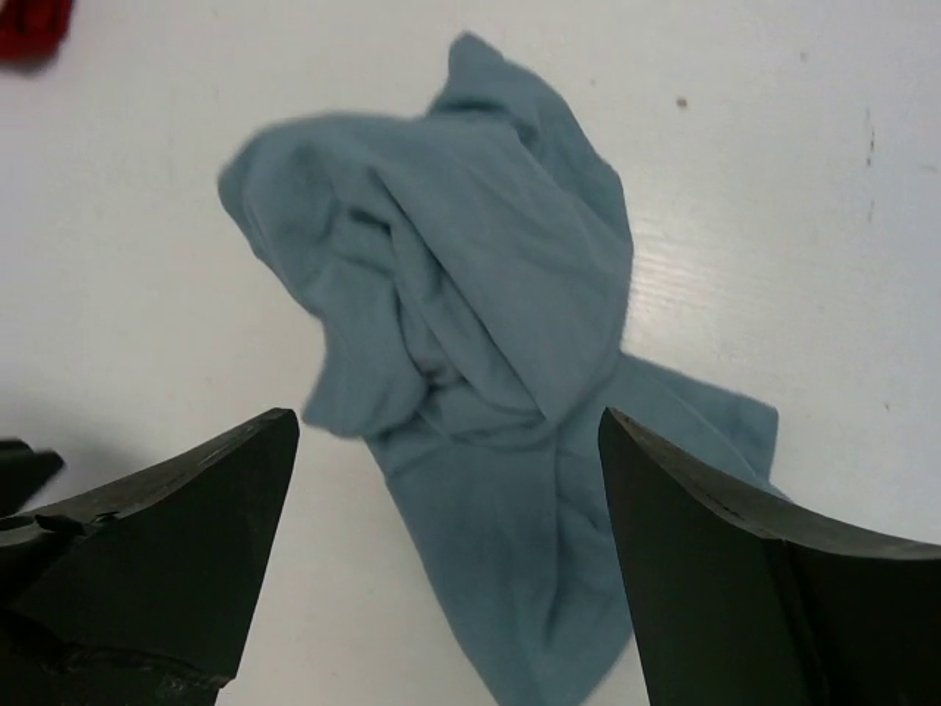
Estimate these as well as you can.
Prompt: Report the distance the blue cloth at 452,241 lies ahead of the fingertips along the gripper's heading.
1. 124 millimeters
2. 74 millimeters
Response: 1

